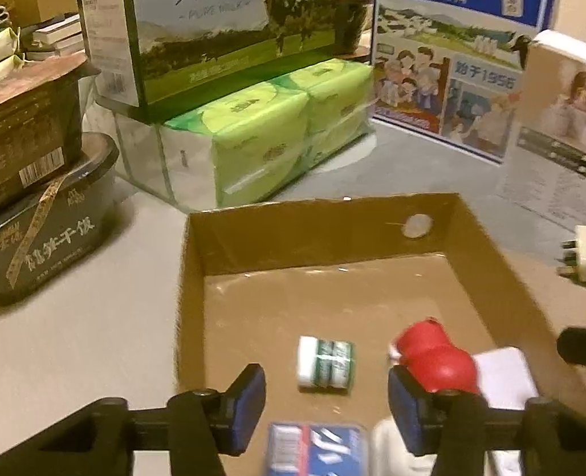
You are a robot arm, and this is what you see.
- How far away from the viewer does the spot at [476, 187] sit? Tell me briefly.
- Approximately 44.8 cm.
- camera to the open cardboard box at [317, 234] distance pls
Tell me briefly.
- I'd say 32.7 cm.
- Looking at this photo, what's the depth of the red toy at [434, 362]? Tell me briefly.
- 22.6 cm from the camera.
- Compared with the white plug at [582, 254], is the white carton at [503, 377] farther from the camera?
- No
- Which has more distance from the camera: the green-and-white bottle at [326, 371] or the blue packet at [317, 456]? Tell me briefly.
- It's the green-and-white bottle.
